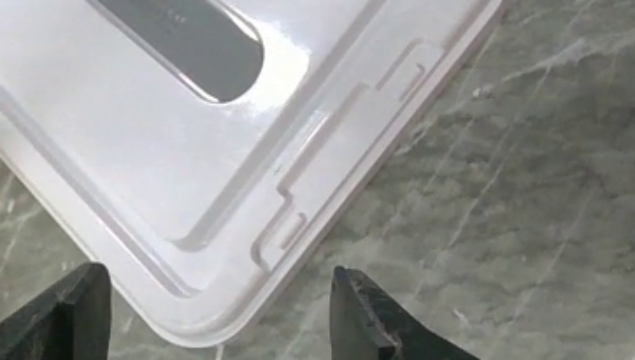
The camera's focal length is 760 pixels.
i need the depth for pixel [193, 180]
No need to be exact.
34 cm
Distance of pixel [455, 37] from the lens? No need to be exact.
31 cm
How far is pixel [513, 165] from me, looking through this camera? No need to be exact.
29 cm
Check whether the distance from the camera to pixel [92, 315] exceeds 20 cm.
no
